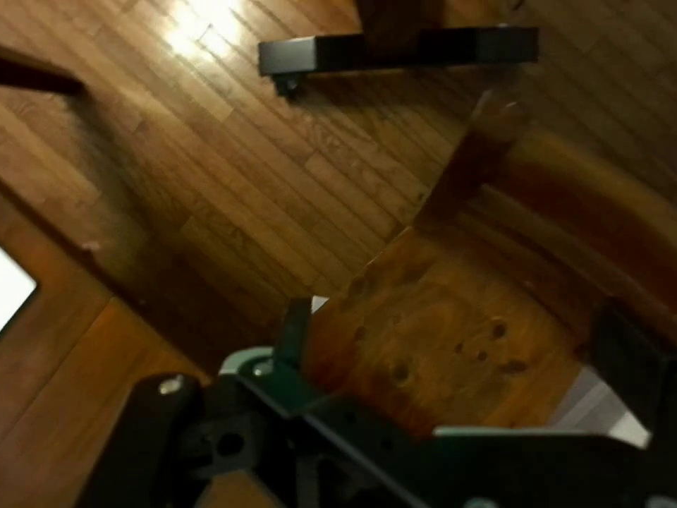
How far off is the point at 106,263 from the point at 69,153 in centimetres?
32.3

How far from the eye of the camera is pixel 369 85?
1329mm

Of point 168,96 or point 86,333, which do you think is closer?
point 86,333

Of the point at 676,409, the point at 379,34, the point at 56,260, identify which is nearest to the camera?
the point at 676,409

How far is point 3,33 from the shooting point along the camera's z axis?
146.1 cm

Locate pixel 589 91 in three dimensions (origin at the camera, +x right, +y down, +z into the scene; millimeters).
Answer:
(621, -403, 1264)

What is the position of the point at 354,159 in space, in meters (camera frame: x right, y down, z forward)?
(0.042, -0.246, 1.353)

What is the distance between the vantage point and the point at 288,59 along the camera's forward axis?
3.995 feet

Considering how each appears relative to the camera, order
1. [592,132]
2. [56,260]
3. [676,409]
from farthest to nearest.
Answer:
[592,132] → [56,260] → [676,409]

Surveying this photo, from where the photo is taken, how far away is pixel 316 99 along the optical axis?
135.3cm

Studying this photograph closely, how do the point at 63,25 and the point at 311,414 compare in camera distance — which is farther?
the point at 63,25

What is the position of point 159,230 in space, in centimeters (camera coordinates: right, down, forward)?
(-49.5, -6.5, 144.8)

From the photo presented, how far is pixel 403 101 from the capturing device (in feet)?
4.335

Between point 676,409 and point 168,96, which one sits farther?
point 168,96

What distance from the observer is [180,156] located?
142.3cm

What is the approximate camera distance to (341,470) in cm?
8.6

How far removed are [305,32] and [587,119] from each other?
0.748 metres

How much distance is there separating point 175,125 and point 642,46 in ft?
3.941

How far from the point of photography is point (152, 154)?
4.707 ft

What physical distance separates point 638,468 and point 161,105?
1503 millimetres

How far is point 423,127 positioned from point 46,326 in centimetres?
98.8

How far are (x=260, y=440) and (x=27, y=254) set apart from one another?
605 millimetres

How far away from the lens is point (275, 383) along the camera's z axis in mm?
111
